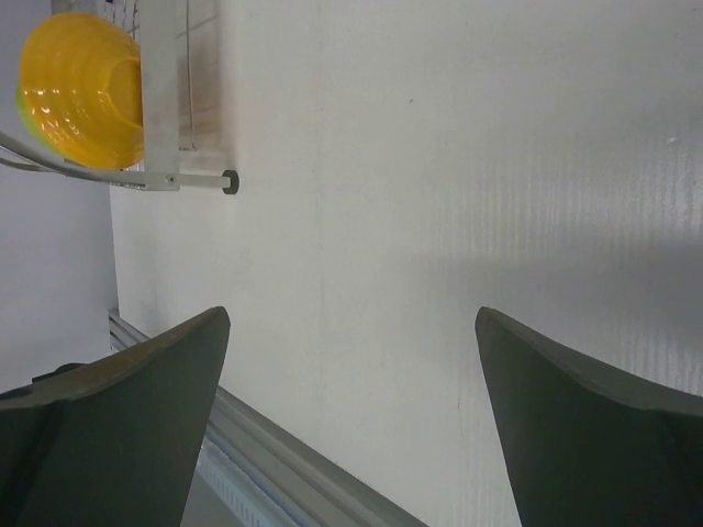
The camera is separated from the desk at (383,220) by 0.270 metres.
A straight line from the spot at pixel (59,113) to the desk at (383,220) would be 0.269 metres long.
From the look of it, the spot at pixel (572,223) is 0.186 metres from the camera.
In the comparison between the spot at pixel (59,113) and the spot at pixel (181,357), the closer to the camera is the spot at pixel (181,357).
